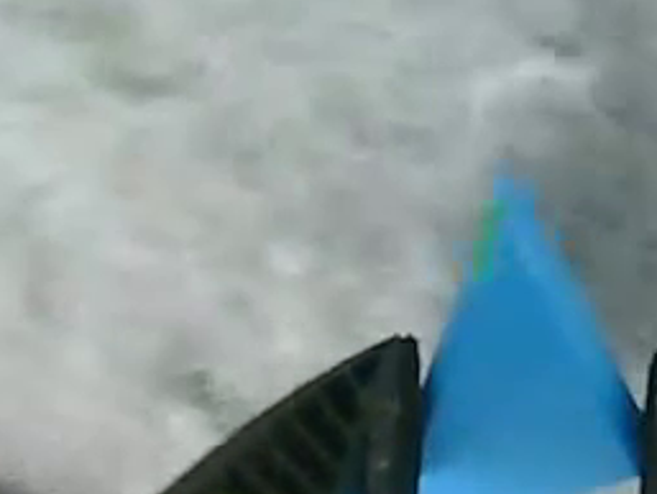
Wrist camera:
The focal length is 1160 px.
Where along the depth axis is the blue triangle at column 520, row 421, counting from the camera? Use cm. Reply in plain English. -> The blue triangle at column 520, row 421 has a depth from the camera of 12.0 cm.
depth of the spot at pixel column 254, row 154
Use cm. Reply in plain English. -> In camera coordinates, the spot at pixel column 254, row 154 has a depth of 13.3 cm.
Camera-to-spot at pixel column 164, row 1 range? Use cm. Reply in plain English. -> The spot at pixel column 164, row 1 is at a depth of 12.7 cm.
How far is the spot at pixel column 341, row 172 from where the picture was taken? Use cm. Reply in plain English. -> From where the picture was taken, the spot at pixel column 341, row 172 is about 13.3 cm away.
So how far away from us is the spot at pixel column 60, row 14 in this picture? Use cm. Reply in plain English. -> The estimated depth of the spot at pixel column 60, row 14 from the camera is 12.9 cm.
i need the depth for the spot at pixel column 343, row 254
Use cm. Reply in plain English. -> Relative to the camera, the spot at pixel column 343, row 254 sits at a depth of 13.7 cm.
